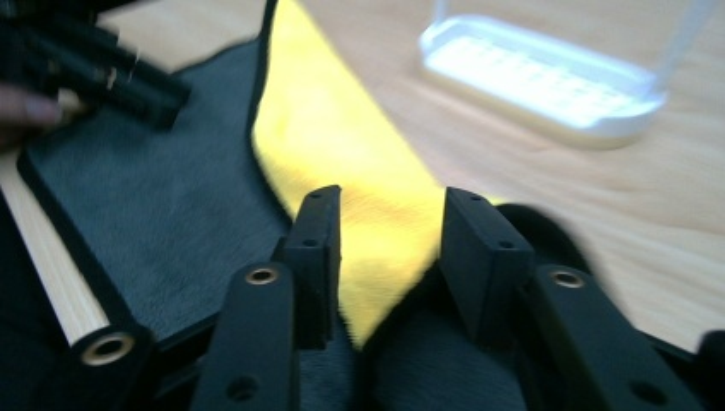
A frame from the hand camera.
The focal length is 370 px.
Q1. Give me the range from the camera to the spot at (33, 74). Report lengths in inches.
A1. about 8.0 inches

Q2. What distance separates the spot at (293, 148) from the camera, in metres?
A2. about 0.234 metres

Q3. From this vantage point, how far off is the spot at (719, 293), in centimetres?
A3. about 16.7 centimetres

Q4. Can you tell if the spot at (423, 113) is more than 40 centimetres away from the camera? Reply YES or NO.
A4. NO

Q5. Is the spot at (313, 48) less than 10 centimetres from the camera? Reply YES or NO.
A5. NO

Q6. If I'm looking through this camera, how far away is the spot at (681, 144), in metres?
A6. about 0.231 metres

